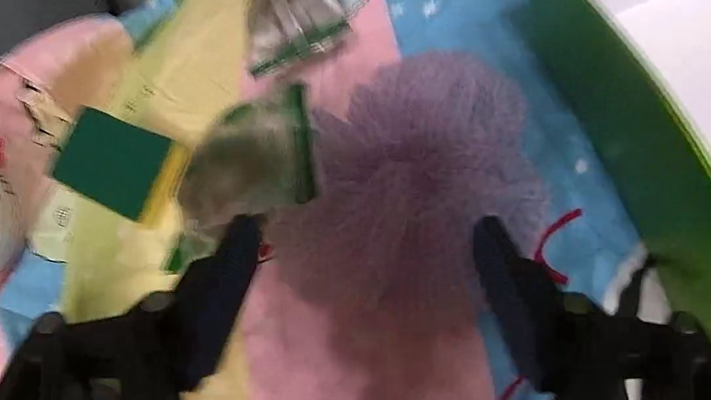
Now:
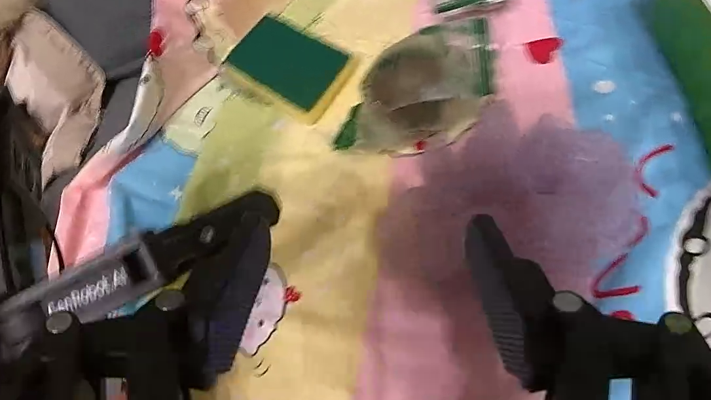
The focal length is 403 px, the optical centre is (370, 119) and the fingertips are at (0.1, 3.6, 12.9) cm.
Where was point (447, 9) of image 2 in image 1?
[270, 68]
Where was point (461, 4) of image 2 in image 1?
[285, 59]
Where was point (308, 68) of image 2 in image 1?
[131, 164]
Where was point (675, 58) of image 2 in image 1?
[567, 83]
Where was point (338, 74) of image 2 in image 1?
[163, 166]
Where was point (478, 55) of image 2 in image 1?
[297, 139]
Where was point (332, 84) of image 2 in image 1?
[158, 179]
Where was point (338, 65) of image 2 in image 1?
[163, 155]
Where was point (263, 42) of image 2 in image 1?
[85, 141]
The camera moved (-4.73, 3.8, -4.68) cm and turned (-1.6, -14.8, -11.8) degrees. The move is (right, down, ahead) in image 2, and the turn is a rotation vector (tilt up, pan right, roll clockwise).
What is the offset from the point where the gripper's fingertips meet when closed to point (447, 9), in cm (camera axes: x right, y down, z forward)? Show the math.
Match in image 1: (270, 68)
Lens distortion: too large to triangulate
Depth ~ 28.1 cm
Right of the camera ~ 5.6 cm
Down from the camera ~ -8.0 cm
Offset = (right, down, depth) - fingertips = (5.6, -8.0, 28.1) - (0.1, 3.6, 12.9) = (5.5, -11.6, 15.2) cm
Would the fingertips close on that exact spot? no
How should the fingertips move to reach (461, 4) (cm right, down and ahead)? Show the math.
Match in image 1: (285, 59)
Lens distortion: too large to triangulate
Depth ~ 27.7 cm
Right of the camera ~ 6.6 cm
Down from the camera ~ -8.3 cm
Offset = (right, down, depth) - fingertips = (6.6, -8.3, 27.7) - (0.1, 3.6, 12.9) = (6.5, -11.9, 14.8) cm
Would the fingertips close on that exact spot? no
